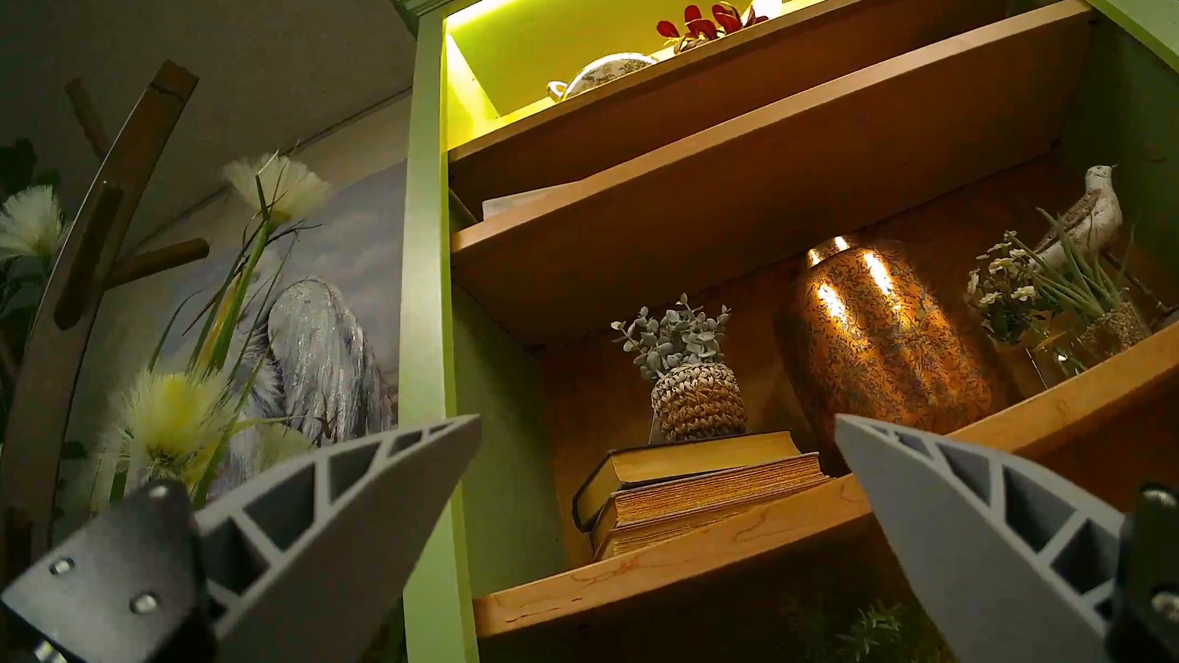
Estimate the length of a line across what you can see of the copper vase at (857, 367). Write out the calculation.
Physical size ≈ 17.7 cm
Endpoints: (804, 411), (939, 302)
Size in pixels = sqrt((939 - 804)^2 + (411 - 302)^2) = 174 px
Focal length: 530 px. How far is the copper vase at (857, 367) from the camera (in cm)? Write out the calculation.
Distance from the camera = focal length * physical size / size in pixels = 530 * 17.7 / 174 = 53.9 cm
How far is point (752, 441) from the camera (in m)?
0.507
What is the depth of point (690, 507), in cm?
42.3
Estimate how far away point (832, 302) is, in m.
0.547
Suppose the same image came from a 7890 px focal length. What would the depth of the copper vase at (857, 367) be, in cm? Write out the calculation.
Distance from the camera = focal length * physical size / size in pixels = 7890 * 17.7 / 174 = 802.6 cm
